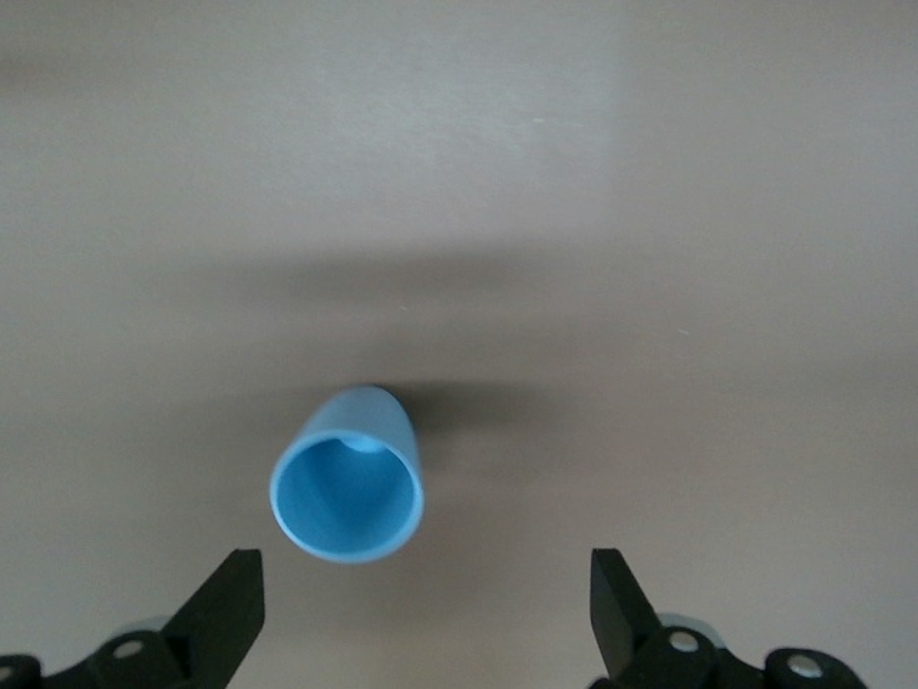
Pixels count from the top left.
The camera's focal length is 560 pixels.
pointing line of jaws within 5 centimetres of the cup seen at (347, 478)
No
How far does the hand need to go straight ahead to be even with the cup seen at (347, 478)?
20.7 centimetres
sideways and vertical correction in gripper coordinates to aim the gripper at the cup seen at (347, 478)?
Left: 6.8 centimetres, down: 4.2 centimetres
